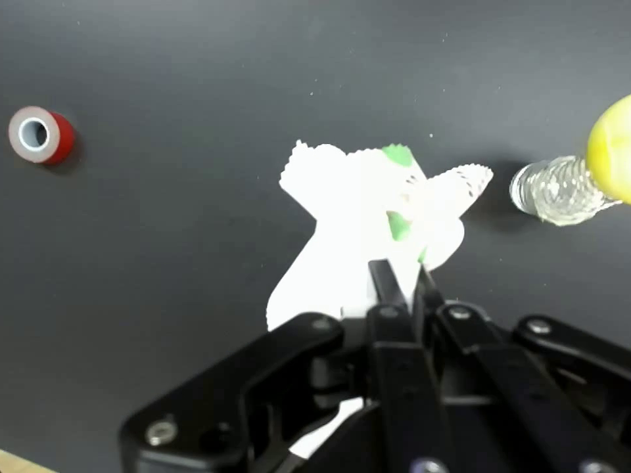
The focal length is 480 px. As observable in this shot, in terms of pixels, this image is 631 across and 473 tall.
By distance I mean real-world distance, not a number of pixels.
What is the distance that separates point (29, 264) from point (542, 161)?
513 mm

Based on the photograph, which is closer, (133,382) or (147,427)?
(147,427)

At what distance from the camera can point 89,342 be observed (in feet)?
1.675

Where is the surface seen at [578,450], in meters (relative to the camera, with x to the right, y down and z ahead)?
(0.040, 0.033, 0.073)

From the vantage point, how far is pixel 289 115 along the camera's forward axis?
1.528 ft

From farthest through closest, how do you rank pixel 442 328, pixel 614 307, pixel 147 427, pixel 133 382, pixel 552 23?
pixel 133 382, pixel 614 307, pixel 552 23, pixel 442 328, pixel 147 427

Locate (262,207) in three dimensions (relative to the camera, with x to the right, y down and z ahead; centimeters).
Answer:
(-5.3, -2.9, 47.9)

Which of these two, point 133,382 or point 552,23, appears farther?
point 133,382

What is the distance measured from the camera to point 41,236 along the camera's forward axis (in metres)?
0.497

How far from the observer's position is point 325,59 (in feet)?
1.499

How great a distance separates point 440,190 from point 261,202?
32.6 centimetres

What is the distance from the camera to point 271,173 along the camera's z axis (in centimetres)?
47.4

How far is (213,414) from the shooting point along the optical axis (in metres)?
0.089

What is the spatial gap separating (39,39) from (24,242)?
20.4 cm

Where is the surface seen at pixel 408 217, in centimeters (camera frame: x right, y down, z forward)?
(3.2, -0.7, 16.8)

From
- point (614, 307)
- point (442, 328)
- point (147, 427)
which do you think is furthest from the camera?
point (614, 307)

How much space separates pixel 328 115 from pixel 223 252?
172mm

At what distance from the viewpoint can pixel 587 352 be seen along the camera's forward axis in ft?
0.363

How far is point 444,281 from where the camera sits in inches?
18.83

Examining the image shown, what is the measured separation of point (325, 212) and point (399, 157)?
1.30 inches

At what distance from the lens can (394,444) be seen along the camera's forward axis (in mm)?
74

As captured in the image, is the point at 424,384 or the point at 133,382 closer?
the point at 424,384

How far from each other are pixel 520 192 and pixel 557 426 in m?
0.393
